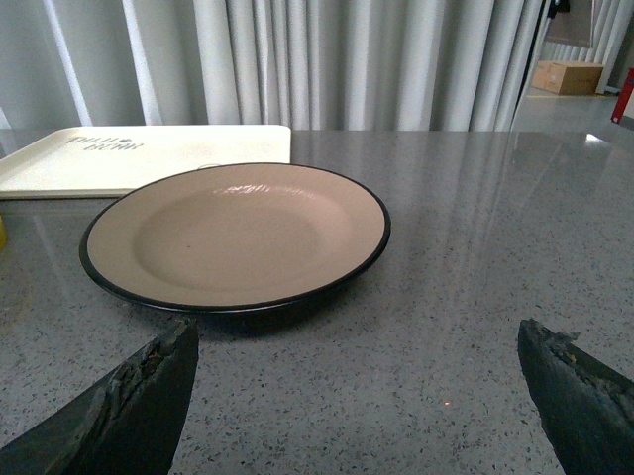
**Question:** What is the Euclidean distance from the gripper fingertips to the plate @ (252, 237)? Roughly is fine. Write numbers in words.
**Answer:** two hundred forty-eight millimetres

